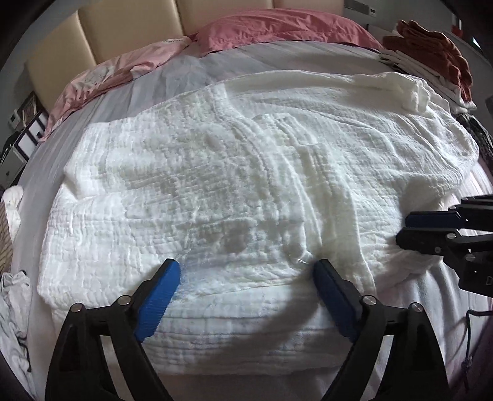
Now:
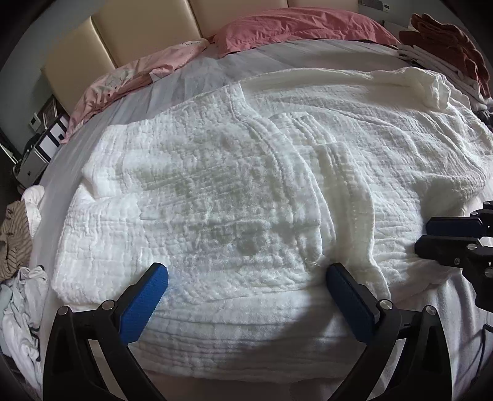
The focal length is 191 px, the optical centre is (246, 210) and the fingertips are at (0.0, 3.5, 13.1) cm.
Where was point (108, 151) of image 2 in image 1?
[90, 150]
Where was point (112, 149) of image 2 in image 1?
[94, 147]
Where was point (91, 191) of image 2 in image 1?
[74, 190]
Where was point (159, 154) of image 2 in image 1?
[142, 152]
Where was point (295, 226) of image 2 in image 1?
[281, 223]
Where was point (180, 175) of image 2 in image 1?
[165, 174]
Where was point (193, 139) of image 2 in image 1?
[177, 138]
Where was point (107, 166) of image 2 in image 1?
[90, 164]
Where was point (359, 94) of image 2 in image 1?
[339, 97]
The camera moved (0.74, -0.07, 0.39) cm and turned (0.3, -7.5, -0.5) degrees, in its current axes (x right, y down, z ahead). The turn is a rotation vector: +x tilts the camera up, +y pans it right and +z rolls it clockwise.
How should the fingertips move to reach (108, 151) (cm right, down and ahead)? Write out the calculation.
Same point in image 1: (90, 150)
Lens distortion: too large to triangulate
Depth: about 17.4 cm
Right of the camera: about -16.4 cm
Down from the camera: about -6.9 cm
Offset = (right, down, depth) - fingertips = (-16.4, -6.9, 17.4) - (0.0, 3.5, 13.1) = (-16.4, -10.4, 4.3) cm
Between the fingers? no
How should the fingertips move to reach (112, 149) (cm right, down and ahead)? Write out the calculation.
Same point in image 1: (94, 147)
Lens distortion: too large to triangulate
Depth: about 17.7 cm
Right of the camera: about -16.0 cm
Down from the camera: about -7.3 cm
Offset = (right, down, depth) - fingertips = (-16.0, -7.3, 17.7) - (0.0, 3.5, 13.1) = (-16.0, -10.8, 4.6) cm
Between the fingers? no
